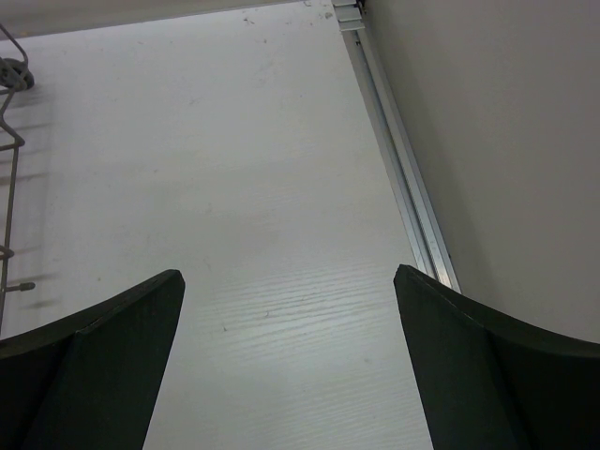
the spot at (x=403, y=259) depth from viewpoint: 13.2 inches
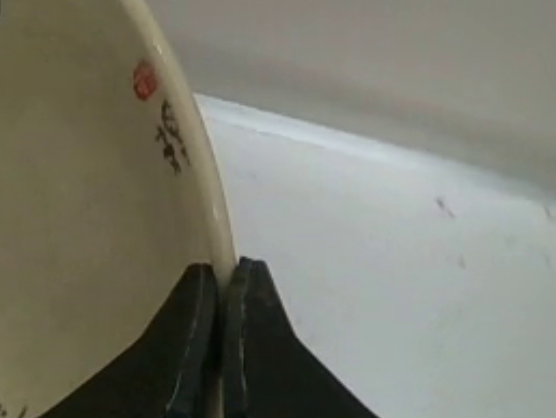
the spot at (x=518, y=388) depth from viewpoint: 21.1 inches
